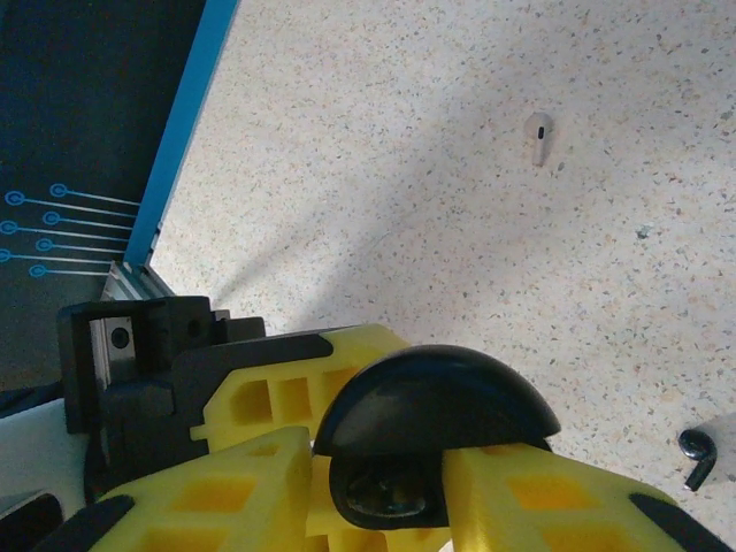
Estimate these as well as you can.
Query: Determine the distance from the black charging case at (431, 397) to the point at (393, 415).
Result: 0.008 metres
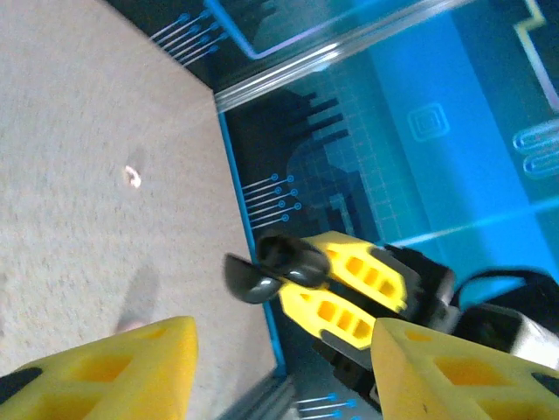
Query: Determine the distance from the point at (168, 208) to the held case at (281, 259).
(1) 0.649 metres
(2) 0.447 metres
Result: 2
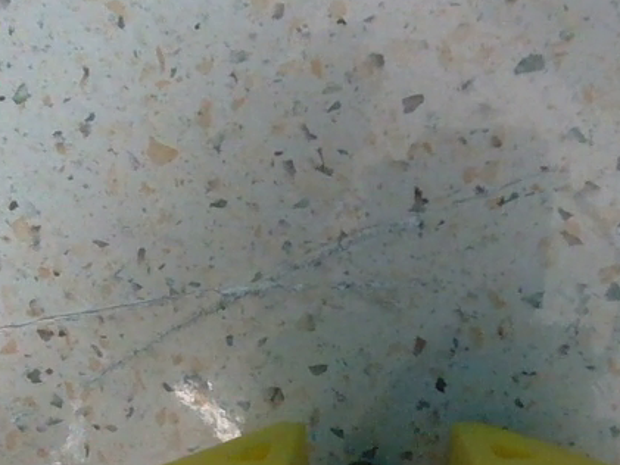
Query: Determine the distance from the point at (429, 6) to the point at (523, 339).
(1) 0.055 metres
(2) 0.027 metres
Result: 1
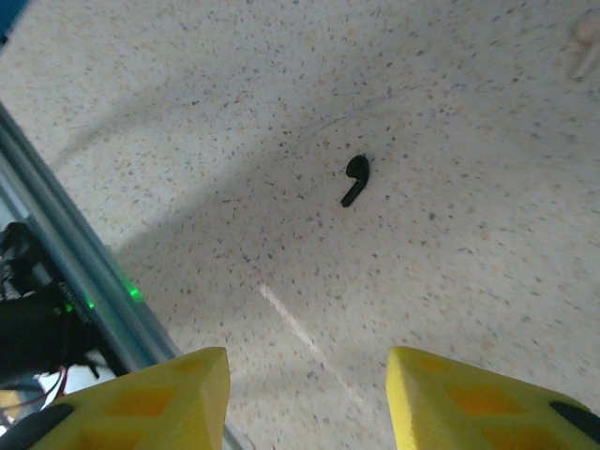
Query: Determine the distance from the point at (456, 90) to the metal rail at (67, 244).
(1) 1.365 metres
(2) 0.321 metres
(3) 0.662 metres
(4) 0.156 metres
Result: 2
